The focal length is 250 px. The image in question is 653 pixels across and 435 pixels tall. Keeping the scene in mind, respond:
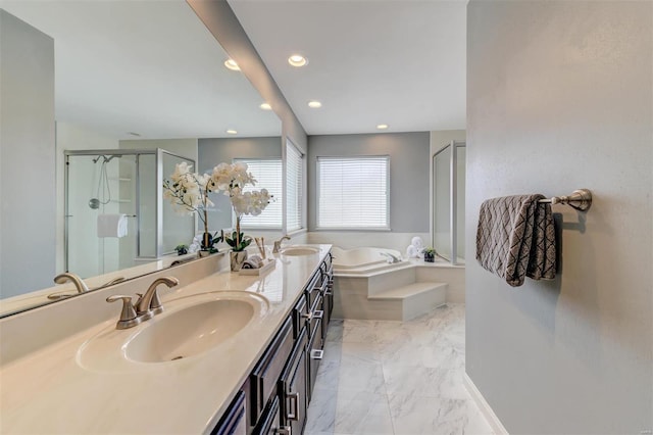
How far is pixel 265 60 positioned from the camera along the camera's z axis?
6.96 ft

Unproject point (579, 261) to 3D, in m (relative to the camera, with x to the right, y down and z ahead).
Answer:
(0.89, 0.16, 0.88)

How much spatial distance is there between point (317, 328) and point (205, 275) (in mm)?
778

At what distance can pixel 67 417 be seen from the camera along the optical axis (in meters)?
0.45

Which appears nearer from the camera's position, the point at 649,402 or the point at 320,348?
the point at 649,402

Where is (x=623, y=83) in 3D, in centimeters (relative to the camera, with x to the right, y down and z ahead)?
(85, -39, 72)

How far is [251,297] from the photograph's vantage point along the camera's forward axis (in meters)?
1.08

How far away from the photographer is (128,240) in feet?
3.21

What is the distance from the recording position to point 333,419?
58.3 inches

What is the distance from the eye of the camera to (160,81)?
3.94 ft

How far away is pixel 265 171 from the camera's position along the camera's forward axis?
7.50 feet

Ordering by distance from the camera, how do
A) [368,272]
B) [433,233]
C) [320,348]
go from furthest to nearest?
[433,233] → [368,272] → [320,348]

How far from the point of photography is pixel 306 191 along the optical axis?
4160 millimetres

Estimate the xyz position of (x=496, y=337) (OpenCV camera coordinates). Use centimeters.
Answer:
(92, 65, 136)

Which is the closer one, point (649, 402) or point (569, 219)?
point (649, 402)

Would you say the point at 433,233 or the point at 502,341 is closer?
the point at 502,341

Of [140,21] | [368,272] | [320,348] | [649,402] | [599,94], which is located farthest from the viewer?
[368,272]

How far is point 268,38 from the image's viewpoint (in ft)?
6.07

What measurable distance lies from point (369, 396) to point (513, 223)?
1.42 m

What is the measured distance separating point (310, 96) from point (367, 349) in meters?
2.62

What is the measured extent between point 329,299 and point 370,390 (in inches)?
30.6

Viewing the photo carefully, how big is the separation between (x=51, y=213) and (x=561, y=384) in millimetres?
1812

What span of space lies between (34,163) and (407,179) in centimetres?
407
